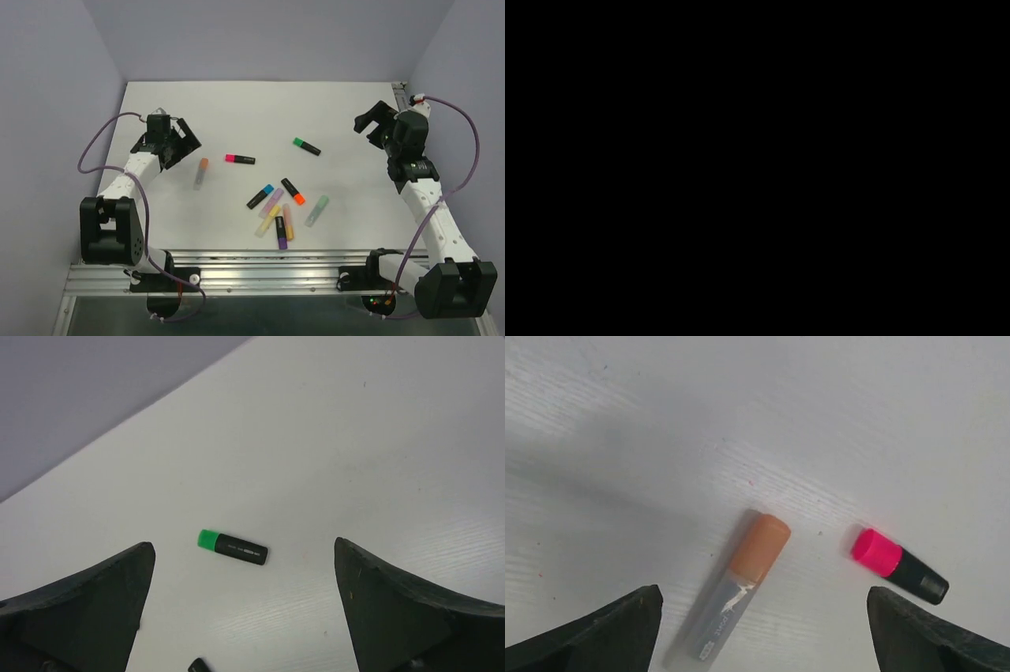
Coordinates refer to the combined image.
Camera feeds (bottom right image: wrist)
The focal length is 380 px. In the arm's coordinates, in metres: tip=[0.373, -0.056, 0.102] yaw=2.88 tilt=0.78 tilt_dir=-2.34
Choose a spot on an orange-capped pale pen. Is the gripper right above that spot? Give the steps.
Orange-capped pale pen: pixel (729, 598)
Spot straight below the gripper: (704, 548)
Error right in the image ≈ 0.013 m
Error up in the image ≈ -0.033 m
Image right, in the arm's axes = (cos(yaw), sin(yaw)) = (cos(2.88), sin(2.88)) = (-0.966, 0.259)
Image up, in the arm's axes = (-sin(yaw), cos(yaw)) = (-0.259, -0.966)
Move = error right · image right + error up · image up = 0.013 · (-0.966, 0.259) + (-0.033) · (-0.259, -0.966) = (-0.004, 0.035) m
New position = tip + move = (0.373, -0.056) + (-0.004, 0.035) = (0.369, -0.021) m
Length of the move = √((-0.004)² + 0.035²) = 0.035 m
Lined up (within 0.02 m)? 0.035 ≥ 0.02, so no
